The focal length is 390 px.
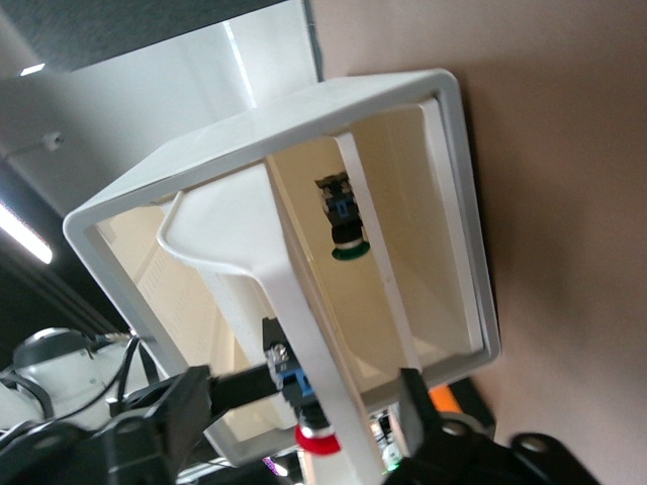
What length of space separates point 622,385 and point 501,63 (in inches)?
8.05

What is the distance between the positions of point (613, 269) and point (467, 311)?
0.581 ft

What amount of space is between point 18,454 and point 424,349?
14.62 inches

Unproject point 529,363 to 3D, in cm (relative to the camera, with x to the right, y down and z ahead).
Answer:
(17.5, 10.1, 33.6)

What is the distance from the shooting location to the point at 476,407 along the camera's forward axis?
1.629 ft

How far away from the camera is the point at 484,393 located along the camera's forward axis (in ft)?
1.579

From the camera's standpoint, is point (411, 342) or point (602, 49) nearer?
point (602, 49)

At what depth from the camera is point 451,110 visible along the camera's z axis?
0.928 ft

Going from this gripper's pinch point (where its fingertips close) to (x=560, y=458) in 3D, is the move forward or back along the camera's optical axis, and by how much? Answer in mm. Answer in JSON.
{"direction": "back", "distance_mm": 68}

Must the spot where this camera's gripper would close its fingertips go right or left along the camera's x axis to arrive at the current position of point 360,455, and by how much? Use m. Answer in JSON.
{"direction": "right", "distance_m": 0.027}

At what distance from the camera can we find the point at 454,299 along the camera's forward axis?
392mm

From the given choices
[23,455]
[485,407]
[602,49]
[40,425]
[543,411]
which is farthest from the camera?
[485,407]

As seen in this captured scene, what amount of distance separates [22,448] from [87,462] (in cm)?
1.5

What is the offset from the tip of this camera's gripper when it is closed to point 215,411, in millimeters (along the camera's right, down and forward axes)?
(-56, 37, 71)

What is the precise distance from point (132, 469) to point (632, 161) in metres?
0.216

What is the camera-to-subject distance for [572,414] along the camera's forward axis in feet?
0.966

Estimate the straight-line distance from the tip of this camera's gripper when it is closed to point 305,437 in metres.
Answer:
0.071

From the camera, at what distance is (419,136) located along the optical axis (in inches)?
13.16

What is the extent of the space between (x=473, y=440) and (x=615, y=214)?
150 millimetres

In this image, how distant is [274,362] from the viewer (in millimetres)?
201

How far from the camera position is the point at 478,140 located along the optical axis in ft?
0.956

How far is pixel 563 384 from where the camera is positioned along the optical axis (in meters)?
0.293

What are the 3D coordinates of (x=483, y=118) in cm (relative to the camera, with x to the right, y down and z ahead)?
(11.0, -9.0, 27.4)

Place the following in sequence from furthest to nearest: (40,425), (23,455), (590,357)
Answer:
(40,425), (590,357), (23,455)

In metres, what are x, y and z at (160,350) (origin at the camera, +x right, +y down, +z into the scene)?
(-0.135, 0.084, 0.317)

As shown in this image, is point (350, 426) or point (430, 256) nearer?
point (350, 426)

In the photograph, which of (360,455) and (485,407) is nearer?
(360,455)
